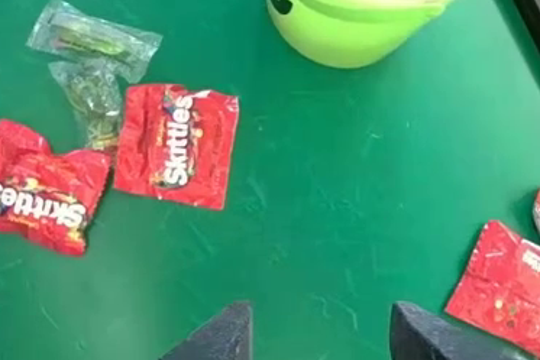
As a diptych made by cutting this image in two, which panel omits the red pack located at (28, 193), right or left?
right
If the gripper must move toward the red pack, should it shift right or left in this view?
left
